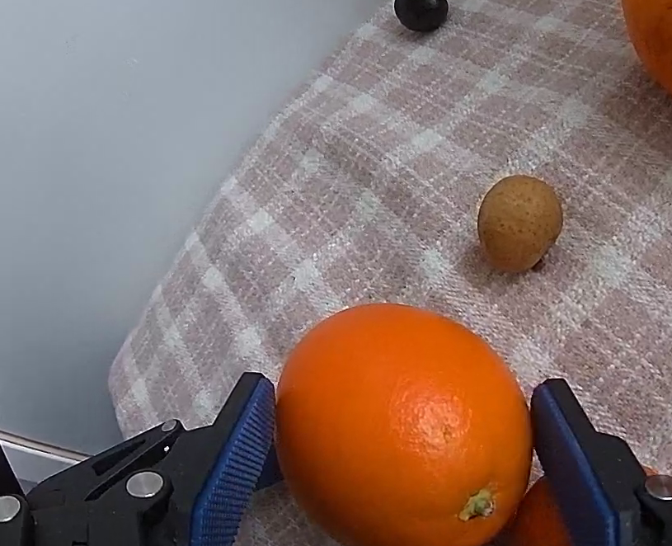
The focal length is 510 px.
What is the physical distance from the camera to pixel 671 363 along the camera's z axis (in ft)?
0.380

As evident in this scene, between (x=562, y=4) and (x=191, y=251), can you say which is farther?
(x=191, y=251)

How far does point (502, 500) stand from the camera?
0.317 feet

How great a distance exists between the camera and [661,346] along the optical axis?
0.391 feet

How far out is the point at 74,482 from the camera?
15.9cm

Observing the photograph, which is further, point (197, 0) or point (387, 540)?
point (197, 0)

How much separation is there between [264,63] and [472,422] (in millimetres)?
237

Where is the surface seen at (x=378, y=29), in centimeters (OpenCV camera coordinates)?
(2.1, -13.7, 26.3)

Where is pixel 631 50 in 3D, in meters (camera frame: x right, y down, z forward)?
(0.113, -0.087, 0.159)

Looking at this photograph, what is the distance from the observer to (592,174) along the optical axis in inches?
6.01

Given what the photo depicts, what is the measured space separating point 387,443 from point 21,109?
240mm

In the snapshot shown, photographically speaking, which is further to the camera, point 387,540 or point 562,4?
point 562,4

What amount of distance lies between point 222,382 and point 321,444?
0.125 metres

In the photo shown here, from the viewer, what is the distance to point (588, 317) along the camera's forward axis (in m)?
0.136

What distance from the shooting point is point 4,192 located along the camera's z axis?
0.765 ft

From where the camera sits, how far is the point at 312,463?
0.105 metres

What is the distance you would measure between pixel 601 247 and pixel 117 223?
0.252m

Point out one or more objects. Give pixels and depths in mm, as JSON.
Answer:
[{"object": "pink checked blanket", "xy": [642, 231], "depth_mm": 136}, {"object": "big smooth orange", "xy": [405, 433], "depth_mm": 97}]
